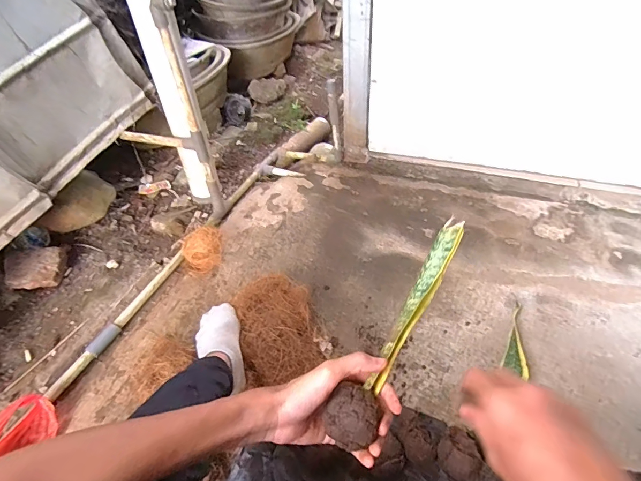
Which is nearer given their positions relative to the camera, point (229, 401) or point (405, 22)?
point (229, 401)

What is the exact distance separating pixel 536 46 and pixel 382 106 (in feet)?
1.405

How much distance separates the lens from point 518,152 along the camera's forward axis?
113.3 centimetres

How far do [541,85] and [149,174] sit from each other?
4.054 ft

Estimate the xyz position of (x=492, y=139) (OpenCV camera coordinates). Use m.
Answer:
(0.521, -0.306, 1.145)

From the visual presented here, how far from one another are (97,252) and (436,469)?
983 mm

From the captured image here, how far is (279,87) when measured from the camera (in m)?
1.730

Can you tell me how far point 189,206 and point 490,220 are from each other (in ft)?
2.892

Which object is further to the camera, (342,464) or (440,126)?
(440,126)

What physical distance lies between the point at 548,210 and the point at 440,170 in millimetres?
321

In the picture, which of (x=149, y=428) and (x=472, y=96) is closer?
(x=149, y=428)

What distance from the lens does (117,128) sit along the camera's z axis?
1050mm

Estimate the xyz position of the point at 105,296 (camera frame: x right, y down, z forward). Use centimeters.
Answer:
(-52.7, 13.7, 92.7)

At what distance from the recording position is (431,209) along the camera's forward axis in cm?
108.8

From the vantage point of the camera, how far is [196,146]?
96.4 cm

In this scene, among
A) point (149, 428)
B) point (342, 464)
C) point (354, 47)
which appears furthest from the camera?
point (354, 47)

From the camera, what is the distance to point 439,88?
3.629 feet

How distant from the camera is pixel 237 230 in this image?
1072 millimetres

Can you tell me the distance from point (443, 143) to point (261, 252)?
0.660 metres

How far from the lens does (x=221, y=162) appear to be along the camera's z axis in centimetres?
134.6

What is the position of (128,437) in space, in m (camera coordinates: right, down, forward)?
(-0.142, 0.145, 0.278)

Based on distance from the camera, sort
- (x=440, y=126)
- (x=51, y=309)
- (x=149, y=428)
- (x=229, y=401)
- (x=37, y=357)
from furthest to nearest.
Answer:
(x=440, y=126) → (x=51, y=309) → (x=37, y=357) → (x=229, y=401) → (x=149, y=428)

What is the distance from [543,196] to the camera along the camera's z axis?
110.4 cm
